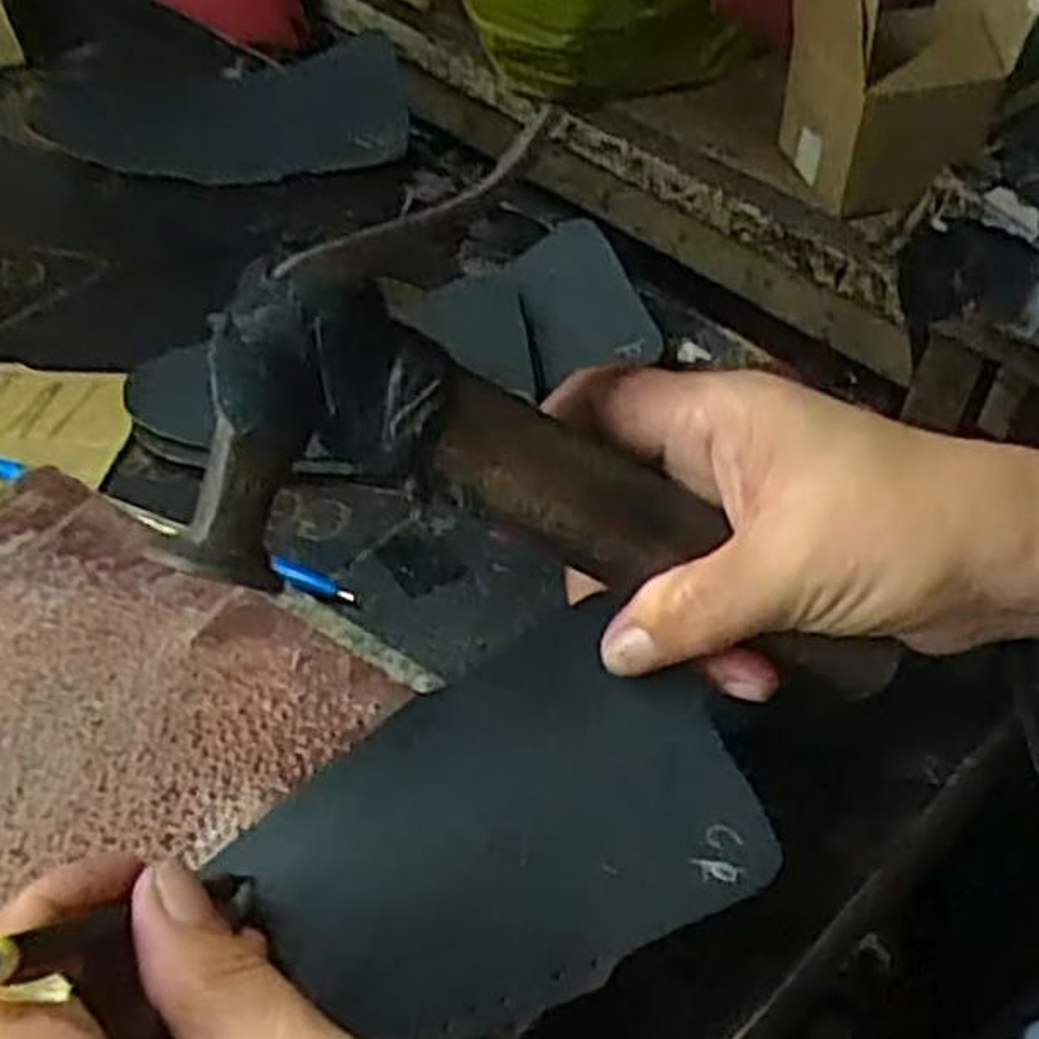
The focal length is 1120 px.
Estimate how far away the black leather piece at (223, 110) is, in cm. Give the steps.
Edge pixels: (35, 132), (405, 91)
Real span ≈ 17.8 cm
Span in pixels = √((405 - 35)² + (132 - 91)²) = 372 px
Depth = focal length · real span / span in pixels = 1120 · 17.8 / 372 = 53.6 cm
